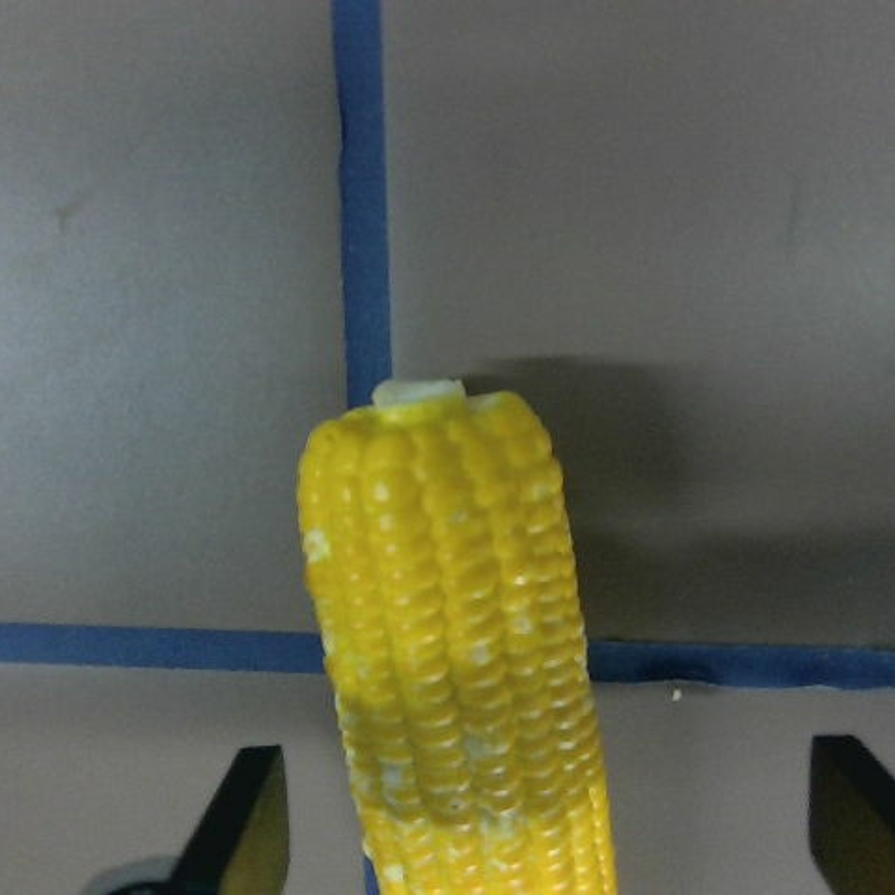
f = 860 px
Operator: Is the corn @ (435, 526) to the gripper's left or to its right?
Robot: Left, no doubt.
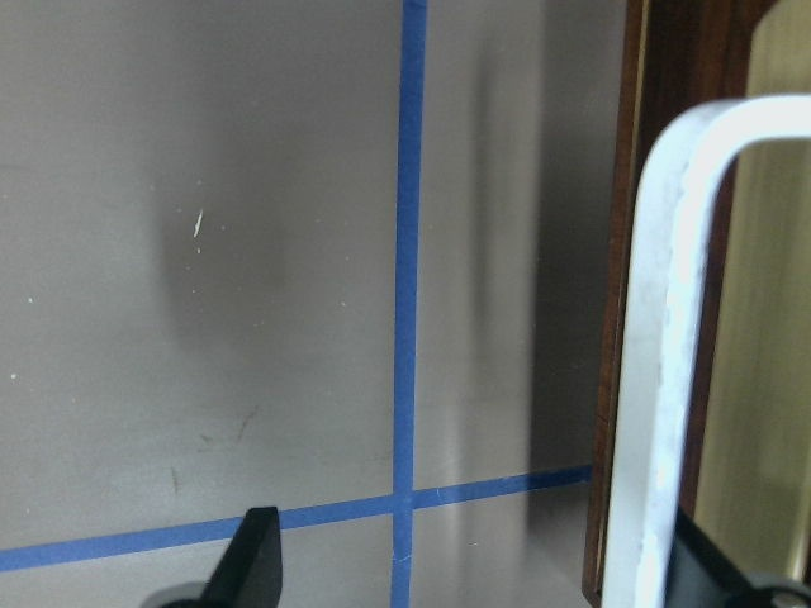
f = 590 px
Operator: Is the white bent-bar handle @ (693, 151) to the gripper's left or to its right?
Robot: Right, no doubt.
